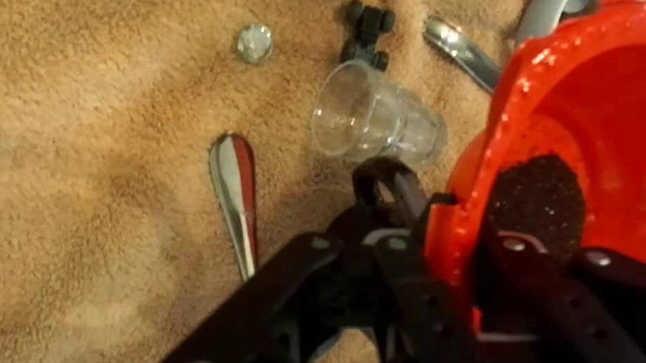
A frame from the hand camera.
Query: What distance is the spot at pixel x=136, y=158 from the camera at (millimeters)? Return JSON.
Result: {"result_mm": 247}
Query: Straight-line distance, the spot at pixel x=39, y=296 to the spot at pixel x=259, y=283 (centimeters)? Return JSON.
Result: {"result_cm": 18}
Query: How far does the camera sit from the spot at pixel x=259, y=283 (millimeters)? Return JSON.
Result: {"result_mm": 111}
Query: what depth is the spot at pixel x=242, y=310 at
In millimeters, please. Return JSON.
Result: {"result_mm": 102}
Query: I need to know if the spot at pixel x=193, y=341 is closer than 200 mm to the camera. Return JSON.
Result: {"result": true}
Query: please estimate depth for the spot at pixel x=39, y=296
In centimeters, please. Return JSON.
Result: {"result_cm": 24}
